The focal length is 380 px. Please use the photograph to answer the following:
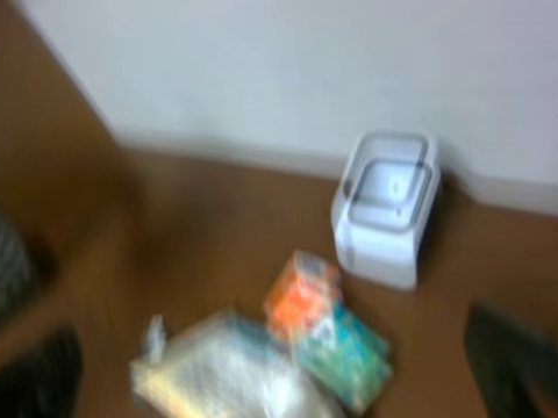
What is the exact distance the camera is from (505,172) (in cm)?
41.0

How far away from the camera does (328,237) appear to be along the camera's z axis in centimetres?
48.0

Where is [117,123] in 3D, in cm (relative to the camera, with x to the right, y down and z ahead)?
(-39.0, -20.7, 89.2)

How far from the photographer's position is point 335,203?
484mm

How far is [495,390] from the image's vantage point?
0.283 ft

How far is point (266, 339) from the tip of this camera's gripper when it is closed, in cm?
29.1

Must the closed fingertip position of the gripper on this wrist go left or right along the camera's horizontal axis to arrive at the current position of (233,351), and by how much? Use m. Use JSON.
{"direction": "left", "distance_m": 0.039}

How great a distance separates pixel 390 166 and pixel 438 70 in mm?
103

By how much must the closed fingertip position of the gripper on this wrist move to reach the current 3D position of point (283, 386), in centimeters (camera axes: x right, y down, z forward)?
(0.8, 11.0, 21.2)

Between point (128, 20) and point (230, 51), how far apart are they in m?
0.21

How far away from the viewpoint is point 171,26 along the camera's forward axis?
0.54 m

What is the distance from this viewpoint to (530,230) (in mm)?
397

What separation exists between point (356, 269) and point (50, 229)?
24.96 inches

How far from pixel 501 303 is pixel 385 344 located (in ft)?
0.37

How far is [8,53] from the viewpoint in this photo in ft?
2.45

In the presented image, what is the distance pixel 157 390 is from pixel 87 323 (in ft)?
0.82

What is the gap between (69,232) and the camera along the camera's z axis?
0.70 meters

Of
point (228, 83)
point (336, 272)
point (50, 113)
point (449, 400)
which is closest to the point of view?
point (449, 400)

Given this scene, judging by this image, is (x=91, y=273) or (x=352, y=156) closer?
(x=352, y=156)

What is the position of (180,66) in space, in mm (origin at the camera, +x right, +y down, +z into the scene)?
(-158, -229, 596)

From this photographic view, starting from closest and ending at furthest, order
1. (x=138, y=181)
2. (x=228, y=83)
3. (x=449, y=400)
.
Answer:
1. (x=449, y=400)
2. (x=228, y=83)
3. (x=138, y=181)

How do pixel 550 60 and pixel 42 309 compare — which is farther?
pixel 42 309

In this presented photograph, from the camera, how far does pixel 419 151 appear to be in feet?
1.40

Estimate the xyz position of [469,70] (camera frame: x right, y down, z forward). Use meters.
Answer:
(0.175, -0.128, 0.354)

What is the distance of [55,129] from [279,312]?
74.0 centimetres

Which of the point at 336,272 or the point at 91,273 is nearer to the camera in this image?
the point at 336,272

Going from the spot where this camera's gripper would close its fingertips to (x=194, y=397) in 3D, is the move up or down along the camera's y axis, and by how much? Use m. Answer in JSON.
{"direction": "down", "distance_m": 0.126}
